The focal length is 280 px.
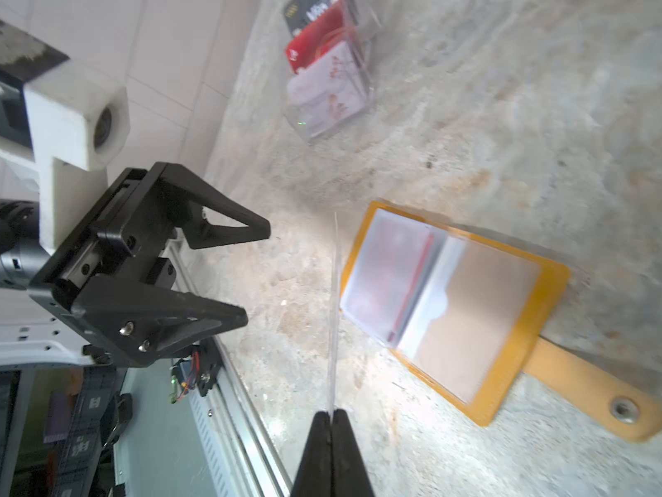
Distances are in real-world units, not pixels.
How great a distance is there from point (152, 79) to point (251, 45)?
0.686ft

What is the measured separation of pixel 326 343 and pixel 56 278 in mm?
214

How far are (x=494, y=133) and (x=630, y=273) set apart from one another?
117 millimetres

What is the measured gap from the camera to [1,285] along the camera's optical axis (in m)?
0.17

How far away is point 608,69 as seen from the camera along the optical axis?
176mm

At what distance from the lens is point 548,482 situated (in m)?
0.15

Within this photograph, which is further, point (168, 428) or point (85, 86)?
point (168, 428)

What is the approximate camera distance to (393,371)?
228 mm

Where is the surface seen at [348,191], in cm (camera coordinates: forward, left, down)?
(30.5, -1.8, -5.5)

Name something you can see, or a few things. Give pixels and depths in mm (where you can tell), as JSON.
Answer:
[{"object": "clear acrylic box", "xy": [329, 82]}, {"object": "card holder", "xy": [496, 318], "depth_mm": 179}]

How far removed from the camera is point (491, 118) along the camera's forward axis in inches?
8.53

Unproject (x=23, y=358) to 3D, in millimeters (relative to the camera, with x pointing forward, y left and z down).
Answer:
(315, 366, 121)

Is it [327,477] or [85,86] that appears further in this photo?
[85,86]

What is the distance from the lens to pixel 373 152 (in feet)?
0.96

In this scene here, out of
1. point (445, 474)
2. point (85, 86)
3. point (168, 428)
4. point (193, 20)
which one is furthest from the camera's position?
point (193, 20)

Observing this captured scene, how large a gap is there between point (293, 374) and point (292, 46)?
34.7 centimetres

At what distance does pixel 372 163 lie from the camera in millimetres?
289

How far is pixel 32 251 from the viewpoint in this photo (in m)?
0.16
